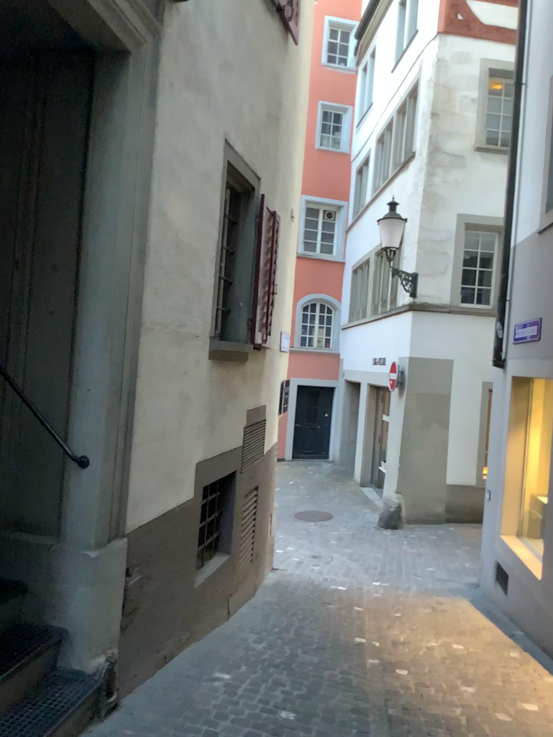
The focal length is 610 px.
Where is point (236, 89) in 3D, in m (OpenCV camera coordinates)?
(-0.28, -1.94, 4.37)

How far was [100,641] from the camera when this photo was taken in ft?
9.63

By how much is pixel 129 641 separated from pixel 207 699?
0.53 meters

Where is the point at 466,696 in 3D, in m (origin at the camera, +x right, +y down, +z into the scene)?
(1.22, 2.15, 3.90)

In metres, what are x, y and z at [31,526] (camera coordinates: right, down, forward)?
(-1.21, 0.83, 3.05)

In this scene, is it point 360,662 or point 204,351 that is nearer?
point 204,351

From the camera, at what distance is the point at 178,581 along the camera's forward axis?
11.9ft

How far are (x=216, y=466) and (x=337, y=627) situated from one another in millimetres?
1738

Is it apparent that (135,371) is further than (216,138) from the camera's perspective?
No

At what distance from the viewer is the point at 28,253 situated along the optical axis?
3.07 meters

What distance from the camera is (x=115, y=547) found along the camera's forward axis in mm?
2986

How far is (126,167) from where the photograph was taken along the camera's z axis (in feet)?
9.63

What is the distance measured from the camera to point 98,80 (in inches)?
117

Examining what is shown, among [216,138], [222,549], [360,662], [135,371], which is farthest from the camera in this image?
[222,549]

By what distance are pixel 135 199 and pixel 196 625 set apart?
9.67 ft

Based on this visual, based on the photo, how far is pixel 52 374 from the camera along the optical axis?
3.04m

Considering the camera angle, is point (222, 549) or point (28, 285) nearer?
point (28, 285)

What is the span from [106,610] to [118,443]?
805mm

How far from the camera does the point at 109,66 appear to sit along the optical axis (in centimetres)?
295

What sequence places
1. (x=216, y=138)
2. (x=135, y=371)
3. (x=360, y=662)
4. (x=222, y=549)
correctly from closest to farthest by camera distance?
(x=135, y=371) < (x=216, y=138) < (x=360, y=662) < (x=222, y=549)

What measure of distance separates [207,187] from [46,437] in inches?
72.8

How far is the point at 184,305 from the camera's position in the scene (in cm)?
361

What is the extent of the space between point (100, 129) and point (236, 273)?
6.47ft
